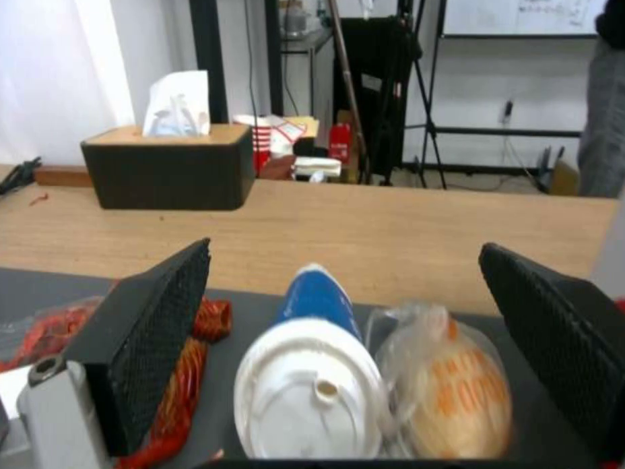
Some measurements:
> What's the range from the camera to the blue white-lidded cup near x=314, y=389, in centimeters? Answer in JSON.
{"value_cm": 17.5}
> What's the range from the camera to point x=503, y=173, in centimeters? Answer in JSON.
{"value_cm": 261.0}
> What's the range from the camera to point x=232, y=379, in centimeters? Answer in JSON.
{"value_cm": 27.4}
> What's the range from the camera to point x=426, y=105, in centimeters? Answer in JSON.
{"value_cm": 185.2}
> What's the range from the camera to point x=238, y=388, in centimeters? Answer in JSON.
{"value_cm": 18.9}
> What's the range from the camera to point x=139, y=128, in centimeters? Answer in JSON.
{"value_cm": 55.2}
